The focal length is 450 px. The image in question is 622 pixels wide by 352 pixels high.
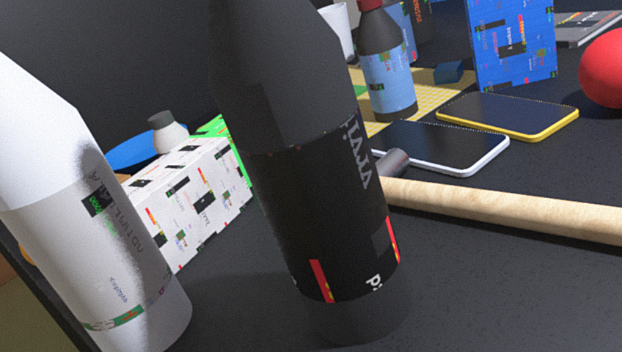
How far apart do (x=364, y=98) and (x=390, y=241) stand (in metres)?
0.444

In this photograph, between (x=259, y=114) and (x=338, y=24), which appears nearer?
(x=259, y=114)

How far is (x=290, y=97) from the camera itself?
21.9cm

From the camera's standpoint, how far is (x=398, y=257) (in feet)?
0.970

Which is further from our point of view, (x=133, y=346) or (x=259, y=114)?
(x=133, y=346)

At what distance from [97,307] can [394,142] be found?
34.2 cm

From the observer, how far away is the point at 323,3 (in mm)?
1363

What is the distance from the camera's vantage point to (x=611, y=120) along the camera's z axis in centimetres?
43.3

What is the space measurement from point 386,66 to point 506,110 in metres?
0.147

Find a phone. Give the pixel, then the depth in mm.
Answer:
[508,115], 489 mm

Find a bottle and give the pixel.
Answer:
(384, 64)

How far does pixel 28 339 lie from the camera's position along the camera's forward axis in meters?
1.710

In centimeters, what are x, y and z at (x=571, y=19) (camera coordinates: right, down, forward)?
(39.6, -23.8, 68.5)

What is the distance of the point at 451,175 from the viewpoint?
1.436 ft

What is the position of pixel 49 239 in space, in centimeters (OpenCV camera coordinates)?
(-17.0, 4.1, 29.3)

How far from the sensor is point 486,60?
0.556 metres

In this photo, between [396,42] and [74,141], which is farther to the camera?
[396,42]

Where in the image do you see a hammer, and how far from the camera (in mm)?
(499, 205), 341 mm

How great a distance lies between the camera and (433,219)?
1.273ft

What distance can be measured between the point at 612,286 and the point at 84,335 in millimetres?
412
